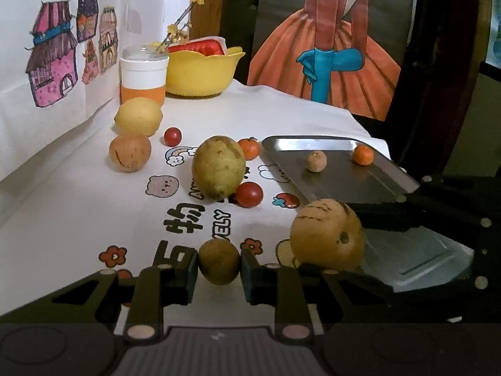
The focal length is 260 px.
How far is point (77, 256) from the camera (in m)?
0.178
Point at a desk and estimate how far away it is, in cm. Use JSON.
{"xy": [74, 229], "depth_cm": 19.9}
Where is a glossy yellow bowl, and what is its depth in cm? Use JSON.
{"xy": [202, 74], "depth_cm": 46.1}
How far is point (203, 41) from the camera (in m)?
0.457
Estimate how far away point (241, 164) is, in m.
0.244
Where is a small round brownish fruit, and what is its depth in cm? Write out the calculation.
Pixel: (219, 262)
Opposite edges: (206, 241), (232, 280)
Size in pixels = sqrt((232 - 206)^2 + (280 - 241)^2) = 47 px
Actual size: about 2.8 cm
Distance = focal length * actual size / size in pixels = 260 * 2.8 / 47 = 15.5 cm
